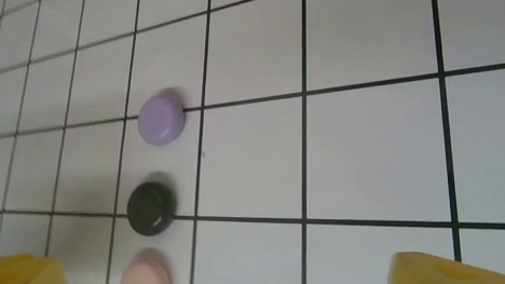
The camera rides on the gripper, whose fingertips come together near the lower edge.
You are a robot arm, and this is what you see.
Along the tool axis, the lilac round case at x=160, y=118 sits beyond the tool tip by 28.8 cm.
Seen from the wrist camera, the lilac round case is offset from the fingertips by 5.5 cm left.
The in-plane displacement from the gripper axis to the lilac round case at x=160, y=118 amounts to 5.5 cm left and 10.3 cm down.
